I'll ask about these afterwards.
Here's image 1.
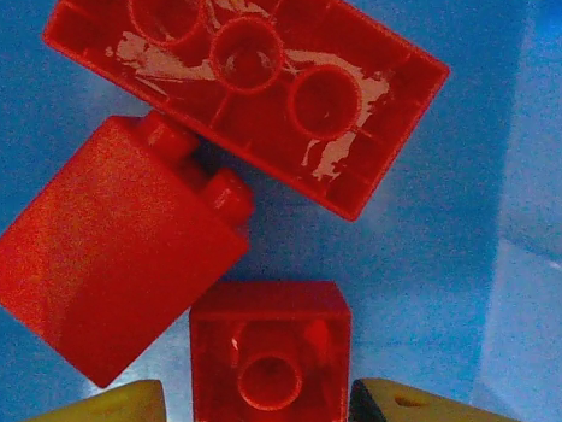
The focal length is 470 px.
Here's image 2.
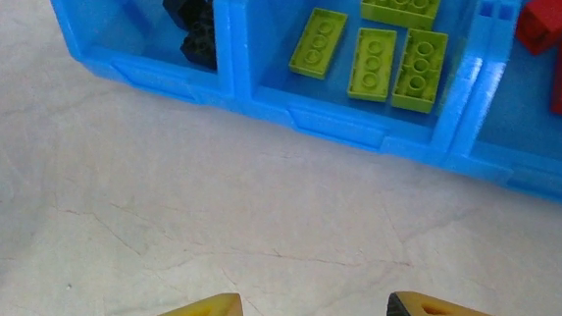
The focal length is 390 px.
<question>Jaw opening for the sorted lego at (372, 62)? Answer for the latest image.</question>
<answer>The span of the sorted lego at (372, 62) from edge to edge is 3.0 cm.</answer>
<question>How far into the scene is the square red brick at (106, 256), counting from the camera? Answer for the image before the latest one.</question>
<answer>The distance from the camera to the square red brick at (106, 256) is 8.1 cm.</answer>
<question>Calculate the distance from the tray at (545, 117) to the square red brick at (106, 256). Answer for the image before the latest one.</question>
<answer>Measured point to point, the tray at (545, 117) and the square red brick at (106, 256) are 9.0 cm apart.</answer>
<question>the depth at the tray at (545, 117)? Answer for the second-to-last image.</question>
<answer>The tray at (545, 117) lies at roughly 9.5 cm from the camera.</answer>
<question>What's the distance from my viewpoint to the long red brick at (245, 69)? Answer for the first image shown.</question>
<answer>By my estimate, the long red brick at (245, 69) is 8.6 cm from the camera.</answer>
